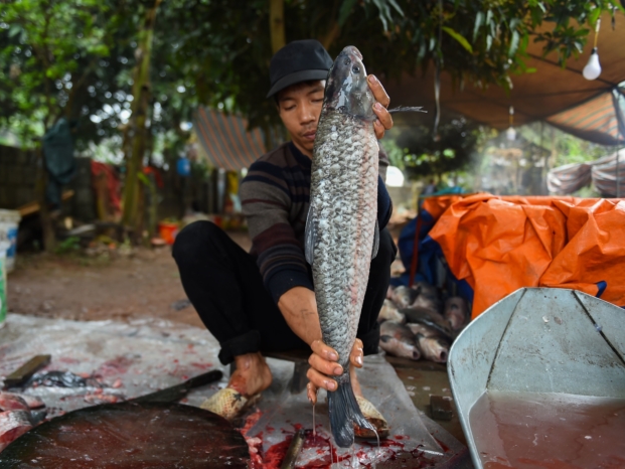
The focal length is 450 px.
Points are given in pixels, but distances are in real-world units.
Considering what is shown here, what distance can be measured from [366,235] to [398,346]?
1677mm

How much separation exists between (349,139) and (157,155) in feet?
57.5

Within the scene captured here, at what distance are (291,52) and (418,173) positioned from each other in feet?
27.3

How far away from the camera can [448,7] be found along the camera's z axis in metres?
3.34

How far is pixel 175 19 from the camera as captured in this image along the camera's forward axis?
524cm

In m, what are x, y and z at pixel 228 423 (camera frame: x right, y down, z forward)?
(-0.36, 0.81, 1.93)

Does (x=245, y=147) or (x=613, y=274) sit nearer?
(x=613, y=274)

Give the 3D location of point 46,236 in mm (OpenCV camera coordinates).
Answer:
(-4499, 26, 7511)

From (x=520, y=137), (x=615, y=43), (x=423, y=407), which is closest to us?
(x=423, y=407)

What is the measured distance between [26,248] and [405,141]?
6.97 metres

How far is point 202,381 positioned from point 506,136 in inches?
253

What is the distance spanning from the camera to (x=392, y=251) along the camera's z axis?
2.17 m

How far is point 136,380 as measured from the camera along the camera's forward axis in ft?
8.65

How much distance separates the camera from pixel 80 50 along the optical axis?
9.59 m

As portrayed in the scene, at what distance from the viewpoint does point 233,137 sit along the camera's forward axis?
982 centimetres

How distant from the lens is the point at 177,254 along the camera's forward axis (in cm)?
218

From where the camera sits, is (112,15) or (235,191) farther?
(235,191)

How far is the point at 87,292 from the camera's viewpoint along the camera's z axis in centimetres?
539

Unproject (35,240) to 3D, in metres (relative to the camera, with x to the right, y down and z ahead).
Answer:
(-4.92, 0.10, 7.89)

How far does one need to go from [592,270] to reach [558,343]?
2.32ft

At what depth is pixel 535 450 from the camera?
5.13 ft

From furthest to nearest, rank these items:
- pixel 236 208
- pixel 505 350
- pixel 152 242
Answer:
pixel 236 208, pixel 152 242, pixel 505 350
